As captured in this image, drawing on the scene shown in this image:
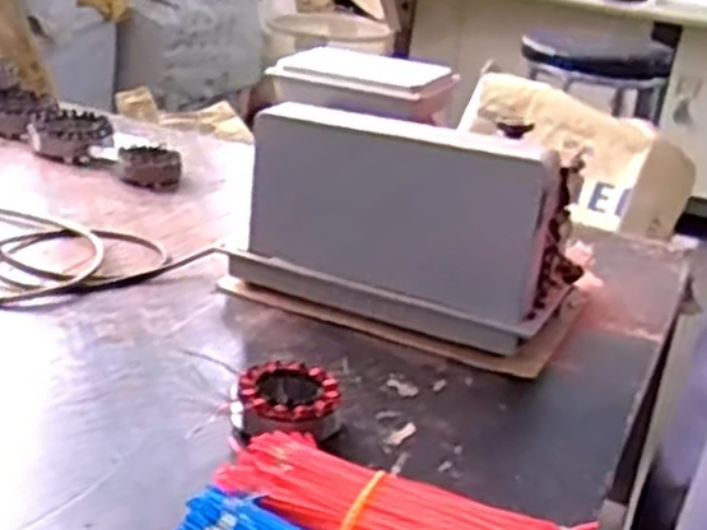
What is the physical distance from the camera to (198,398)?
0.80m

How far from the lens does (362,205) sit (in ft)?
3.12

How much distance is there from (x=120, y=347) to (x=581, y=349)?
0.46m

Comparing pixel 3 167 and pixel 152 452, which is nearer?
pixel 152 452

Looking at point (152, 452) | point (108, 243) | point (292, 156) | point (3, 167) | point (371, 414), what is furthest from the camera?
point (3, 167)

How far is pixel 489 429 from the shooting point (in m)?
0.84

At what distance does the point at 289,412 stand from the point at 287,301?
0.26 m

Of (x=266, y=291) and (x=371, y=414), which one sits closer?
(x=371, y=414)

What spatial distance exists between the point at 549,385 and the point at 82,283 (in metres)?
0.48

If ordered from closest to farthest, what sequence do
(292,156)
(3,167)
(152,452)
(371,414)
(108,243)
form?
(152,452) → (371,414) → (292,156) → (108,243) → (3,167)

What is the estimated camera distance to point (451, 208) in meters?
0.92

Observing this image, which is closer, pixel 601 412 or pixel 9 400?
pixel 9 400

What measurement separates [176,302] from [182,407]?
0.22 m

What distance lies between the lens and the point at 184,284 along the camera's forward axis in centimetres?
103.3

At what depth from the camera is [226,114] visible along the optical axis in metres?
2.05

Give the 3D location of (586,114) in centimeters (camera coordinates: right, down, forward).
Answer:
(44.2, -28.5, 191.0)

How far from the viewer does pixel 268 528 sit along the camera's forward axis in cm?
61.0

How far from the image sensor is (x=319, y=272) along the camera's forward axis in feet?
3.26

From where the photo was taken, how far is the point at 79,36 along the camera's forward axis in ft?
7.06

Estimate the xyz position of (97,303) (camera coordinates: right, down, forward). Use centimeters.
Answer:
(-25.4, 3.9, 97.7)

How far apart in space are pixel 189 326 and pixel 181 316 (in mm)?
23

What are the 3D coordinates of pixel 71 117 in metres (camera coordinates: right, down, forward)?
(-0.403, -0.208, 1.422)

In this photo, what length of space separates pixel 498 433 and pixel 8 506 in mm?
398
